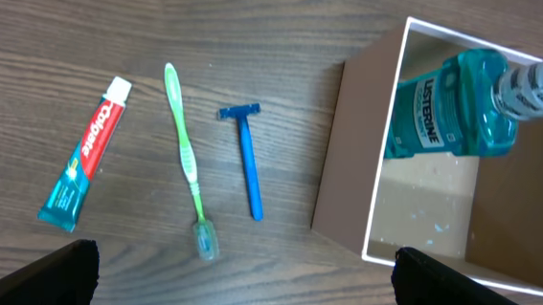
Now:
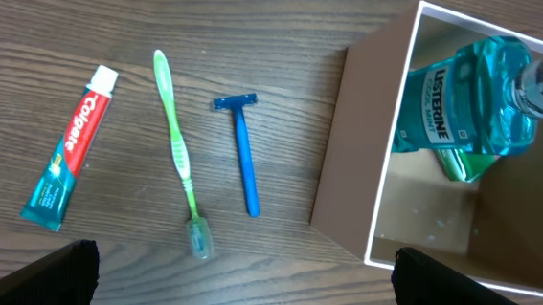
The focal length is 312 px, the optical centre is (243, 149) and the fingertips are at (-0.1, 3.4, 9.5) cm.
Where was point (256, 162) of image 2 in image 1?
[260, 168]
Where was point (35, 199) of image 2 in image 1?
[52, 201]
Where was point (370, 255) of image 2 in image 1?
[367, 251]
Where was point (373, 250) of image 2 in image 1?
[371, 247]
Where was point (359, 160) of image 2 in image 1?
[356, 163]
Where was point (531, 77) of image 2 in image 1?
[506, 83]
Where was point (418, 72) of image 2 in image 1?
[410, 82]
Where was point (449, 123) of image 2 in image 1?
[439, 128]
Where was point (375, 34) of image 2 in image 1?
[370, 49]
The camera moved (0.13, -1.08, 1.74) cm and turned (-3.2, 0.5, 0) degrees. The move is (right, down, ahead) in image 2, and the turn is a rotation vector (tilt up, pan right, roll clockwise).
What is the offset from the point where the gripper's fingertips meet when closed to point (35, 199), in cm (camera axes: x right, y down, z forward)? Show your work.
In image 1: (52, 201)
Lens distortion: small
Without the rotation = (52, 201) rotated by (3.2, -0.5, 0) degrees = (50, 183)
Shift in y = 183 - 199 = -16 px
Pixels from centre = 183 - 149 = 34 px
Depth = (focal length * move down - pixels from centre * move ahead) / shift = (312 * (-1.08) - 34 * 1.74) / (-16) = (-336.96 - 59.16) / (-16) = -396.12 / (-16) = 24.8 cm
Right of the camera: about -16.7 cm
Down from the camera: about 4.0 cm
Offset = (right, down, depth) - fingertips = (-16.7, 4.0, 24.8) - (-0.1, 3.4, 9.5) = (-16.6, 0.6, 15.3) cm
Between the fingers? no
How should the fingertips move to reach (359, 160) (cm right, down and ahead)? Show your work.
In image 1: (356, 163)
Lens distortion: small
Without the rotation = (356, 163) rotated by (3.2, -0.5, 0) degrees = (353, 146)
Shift in y = 146 - 160 = -14 px
Pixels from centre = 146 - 149 = -3 px
Depth = (focal length * move down - pixels from centre * move ahead) / shift = (312 * (-1.08) - (-3) * 1.74) / (-14) = (-336.96 - (-5.22)) / (-14) = -331.74 / (-14) = 23.7 cm
Right of the camera = (x - centre x) * depth / focal length = (359 - 243) * 23.7 / 312 = 8.8 cm
Down from the camera = (y - centre y) * depth / focal length = (160 - 149) * 23.7 / 312 = 0.8 cm
Offset = (right, down, depth) - fingertips = (8.8, 0.8, 23.7) - (-0.1, 3.4, 9.5) = (8.9, -2.6, 14.2) cm
Between the fingers? no
